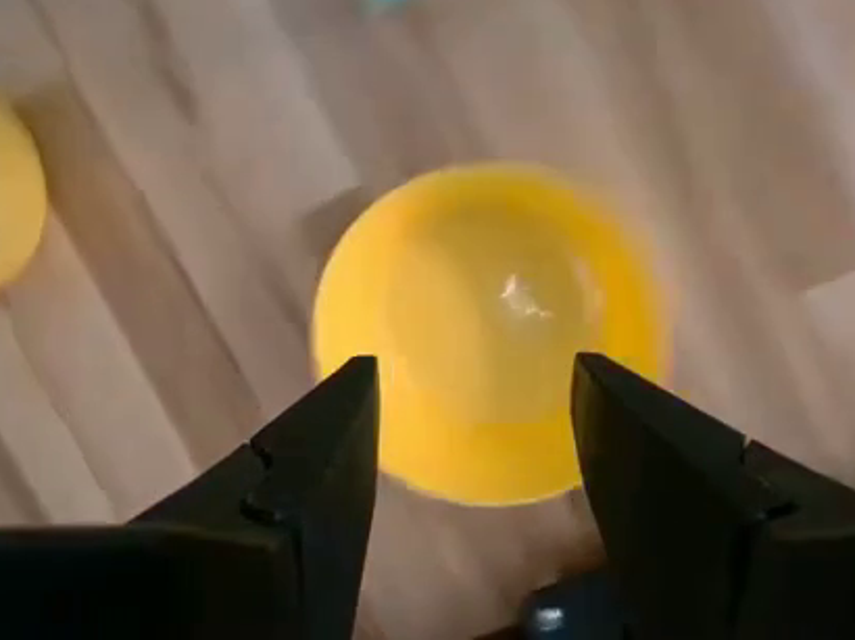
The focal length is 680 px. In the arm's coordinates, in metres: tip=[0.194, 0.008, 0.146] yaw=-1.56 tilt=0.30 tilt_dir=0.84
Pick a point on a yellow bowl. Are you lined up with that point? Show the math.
Yellow bowl: pixel (486, 276)
Where the gripper would land: (538, 251)
Offset right in the image ≈ -0.019 m
Offset up in the image ≈ -0.011 m
Image right, in the arm's axes = (cos(yaw), sin(yaw)) = (cos(-1.56), sin(-1.56)) = (0.011, -1.000)
Image up, in the arm's axes = (-sin(yaw), cos(yaw)) = (1.000, 0.011)
Move = offset right · image right + offset up · image up = -0.019 · (0.011, -1.000) + (-0.011) · (1.000, 0.011) = (-0.011, 0.019) m
New position = tip + move = (0.194, 0.008) + (-0.011, 0.019) = (0.183, 0.027) m
Distance to move = √((-0.011)² + 0.019²) = 0.022 m
Lined up (within 0.02 m)? 0.022 ≥ 0.02, so no
